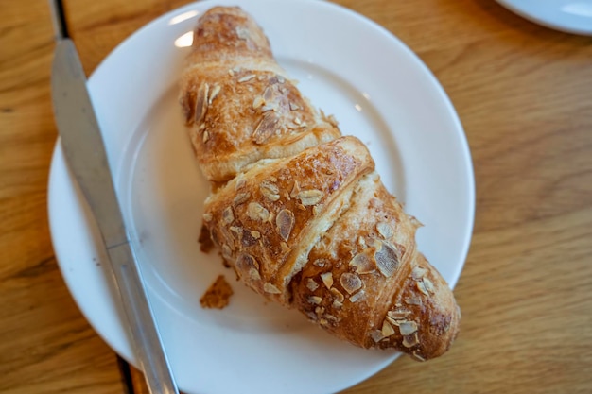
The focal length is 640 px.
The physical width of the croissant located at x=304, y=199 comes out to 3 inches.
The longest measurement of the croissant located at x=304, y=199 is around 7 inches.
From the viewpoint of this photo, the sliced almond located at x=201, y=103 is 11 inches away.
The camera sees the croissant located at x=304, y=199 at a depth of 10 inches.
